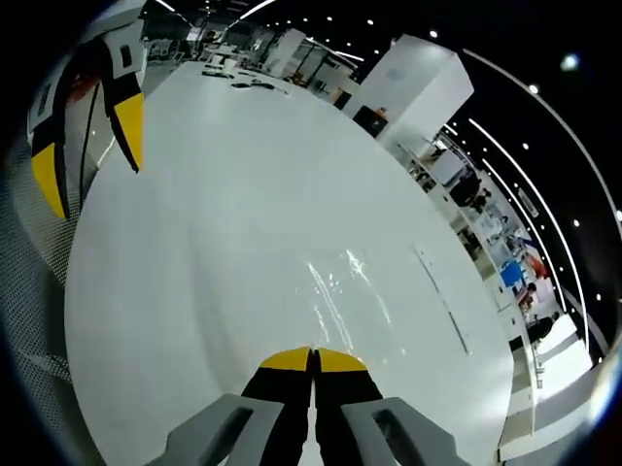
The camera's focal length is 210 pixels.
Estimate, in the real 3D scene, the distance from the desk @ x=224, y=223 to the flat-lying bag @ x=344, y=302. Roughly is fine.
169 millimeters.

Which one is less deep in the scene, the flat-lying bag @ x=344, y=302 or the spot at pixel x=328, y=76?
The flat-lying bag @ x=344, y=302.

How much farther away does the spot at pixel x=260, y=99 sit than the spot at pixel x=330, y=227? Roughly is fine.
272 millimeters.

